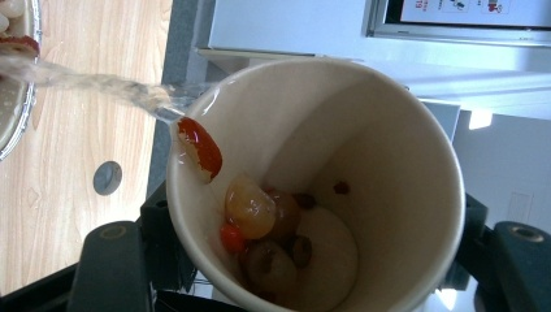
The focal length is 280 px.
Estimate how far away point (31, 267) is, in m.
0.31
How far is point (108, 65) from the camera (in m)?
0.37
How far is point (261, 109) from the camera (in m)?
0.10
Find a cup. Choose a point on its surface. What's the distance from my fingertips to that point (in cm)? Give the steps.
Where the fingertips would meet: at (297, 172), depth ≈ 11.2 cm
Cup: at (315, 124), depth ≈ 11.1 cm
Ahead = object depth - fingertip depth = 11.1 - 11.2 = -0.1 cm
Right of the fingertips ≈ 0.7 cm
Down from the fingertips ≈ -1.9 cm
Total distance = √(ahead² + right² + down²) = √((-0.1)² + 0.7² + (-1.9)²) = 2.0 cm
